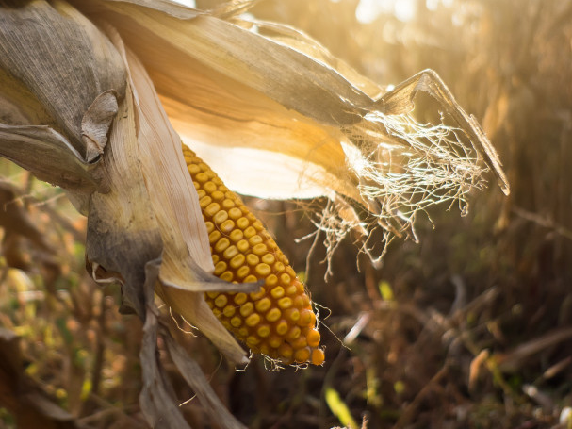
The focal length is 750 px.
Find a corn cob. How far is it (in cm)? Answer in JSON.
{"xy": [250, 263], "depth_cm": 31.8}
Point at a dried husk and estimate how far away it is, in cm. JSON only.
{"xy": [134, 110], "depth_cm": 32.2}
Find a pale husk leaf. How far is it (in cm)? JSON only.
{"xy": [29, 62], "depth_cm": 31.2}
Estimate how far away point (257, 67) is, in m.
0.335
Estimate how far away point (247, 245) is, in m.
0.322
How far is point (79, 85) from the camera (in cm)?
30.9
